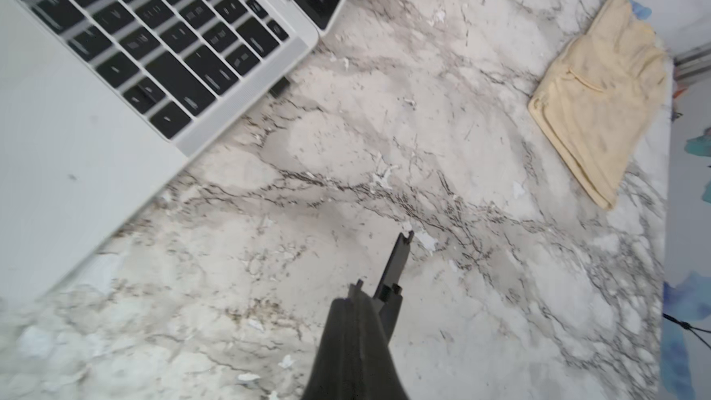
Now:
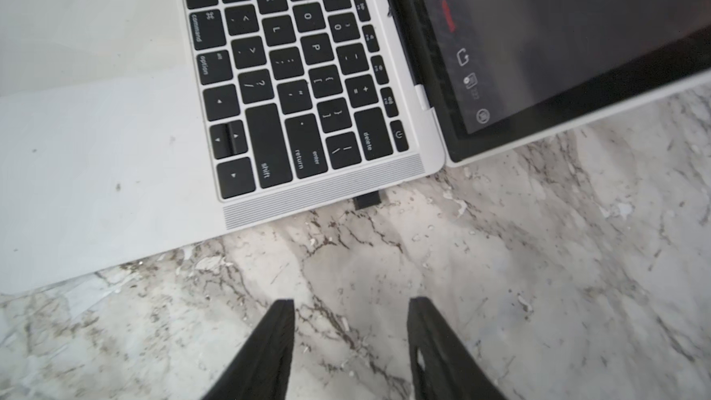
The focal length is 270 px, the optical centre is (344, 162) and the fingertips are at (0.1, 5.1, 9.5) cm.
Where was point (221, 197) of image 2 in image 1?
[167, 138]
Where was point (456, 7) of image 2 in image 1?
out of view
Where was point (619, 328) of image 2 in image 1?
[464, 86]
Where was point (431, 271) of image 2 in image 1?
[346, 113]
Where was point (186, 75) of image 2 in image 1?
[66, 59]
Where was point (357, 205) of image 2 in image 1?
[275, 96]
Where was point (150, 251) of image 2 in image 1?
[128, 212]
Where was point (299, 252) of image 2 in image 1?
[252, 149]
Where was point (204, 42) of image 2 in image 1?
[64, 25]
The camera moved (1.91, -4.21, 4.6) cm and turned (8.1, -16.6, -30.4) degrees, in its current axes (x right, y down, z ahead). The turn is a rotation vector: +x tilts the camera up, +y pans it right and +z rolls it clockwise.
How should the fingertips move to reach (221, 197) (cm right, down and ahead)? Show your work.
Same point in image 1: (167, 138)
Lens distortion: small
With the camera's turn undone = (167, 138) rotated by (-8.1, 16.6, 30.4) degrees = (284, 120)
Shift in y = 120 - 197 = -77 px
Pixels from centre = 120 - 162 = -42 px
Depth = (focal length × move down - pixels from centre × move ahead) / shift = (270 × (-4.21) - (-42) × 4.6) / (-77) = (-1136.7 - (-193.2)) / (-77) = -943.5 / (-77) = 12.3 cm
Right of the camera = (x - centre x) × depth / focal length = (221 - 344) × 12.3 / 270 = -5.6 cm
Down from the camera = (y - centre y) × depth / focal length = (197 - 162) × 12.3 / 270 = 1.6 cm
From the fingertips = (right, down, depth) - fingertips = (-5.6, 1.6, 12.3) - (0.1, 5.1, 9.5) = (-5.7, -3.5, 2.8) cm
Between the fingers? no
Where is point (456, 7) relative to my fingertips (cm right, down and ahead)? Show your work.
Same point in image 1: out of view, so can't triangulate
Depth by eye ≈ 13.0 cm
Right of the camera ≈ 5.4 cm
Down from the camera ≈ -7.0 cm
From the fingertips = (right, down, depth) - fingertips = (5.4, -7.0, 13.0) - (0.1, 5.1, 9.5) = (5.3, -12.1, 3.5) cm
Between the fingers? no
